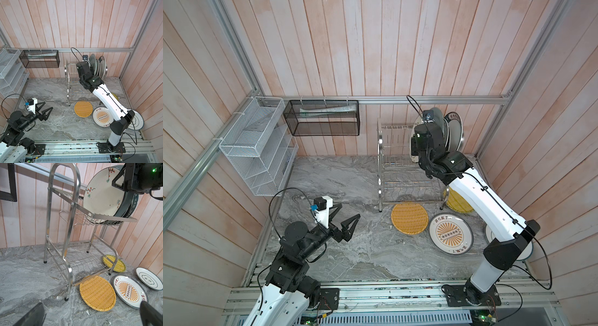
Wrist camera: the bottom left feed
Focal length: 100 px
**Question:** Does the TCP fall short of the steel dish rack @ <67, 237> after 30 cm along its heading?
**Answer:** no

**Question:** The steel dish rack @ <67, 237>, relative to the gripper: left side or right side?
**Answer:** Hmm, left.

